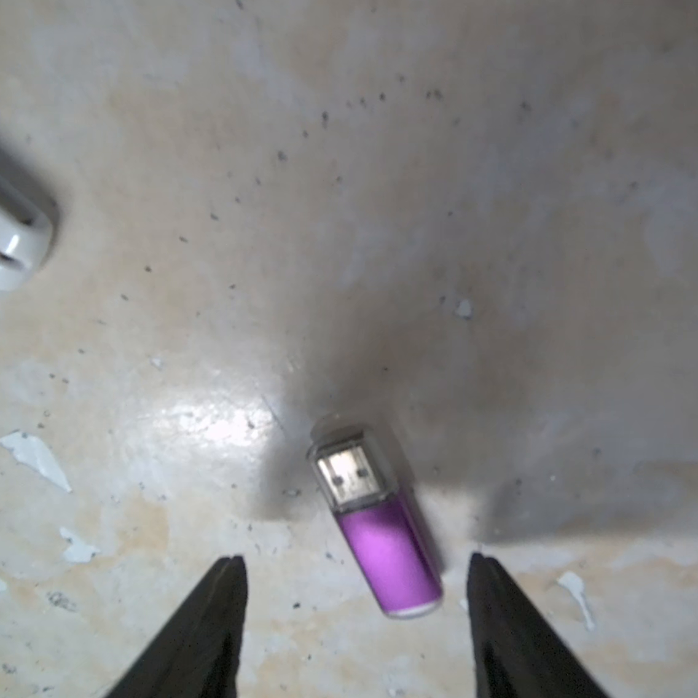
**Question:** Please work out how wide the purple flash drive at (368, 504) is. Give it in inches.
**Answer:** 0.6

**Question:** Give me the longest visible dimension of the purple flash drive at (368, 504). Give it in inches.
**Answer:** 2.0

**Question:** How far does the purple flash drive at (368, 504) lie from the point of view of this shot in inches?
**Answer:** 3.8

